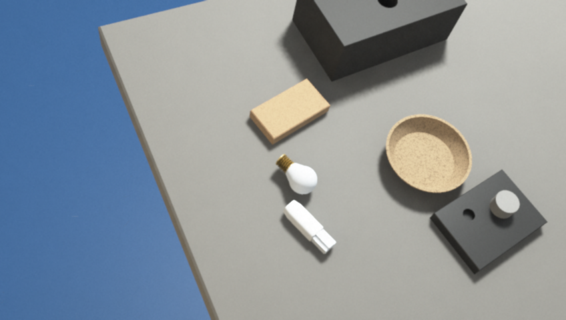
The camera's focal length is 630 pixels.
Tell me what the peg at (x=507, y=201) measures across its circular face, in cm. 2 cm
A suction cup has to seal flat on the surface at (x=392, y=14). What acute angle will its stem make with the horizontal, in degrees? 90°
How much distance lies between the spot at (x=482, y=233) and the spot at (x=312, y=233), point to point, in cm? 14 cm
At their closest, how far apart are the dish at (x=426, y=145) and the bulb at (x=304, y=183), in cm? 6 cm
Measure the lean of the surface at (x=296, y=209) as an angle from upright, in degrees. 87°
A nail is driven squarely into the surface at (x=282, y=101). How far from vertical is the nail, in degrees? 0°
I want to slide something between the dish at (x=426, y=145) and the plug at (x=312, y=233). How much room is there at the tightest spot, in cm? 8 cm
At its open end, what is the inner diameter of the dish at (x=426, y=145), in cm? 7 cm
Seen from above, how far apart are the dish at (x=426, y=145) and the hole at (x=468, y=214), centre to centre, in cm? 6 cm
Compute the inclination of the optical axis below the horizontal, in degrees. 61°
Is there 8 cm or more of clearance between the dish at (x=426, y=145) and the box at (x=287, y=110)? nope
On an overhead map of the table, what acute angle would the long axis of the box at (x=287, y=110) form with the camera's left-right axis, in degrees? 38°
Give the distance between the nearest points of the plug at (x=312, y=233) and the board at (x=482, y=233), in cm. 9 cm
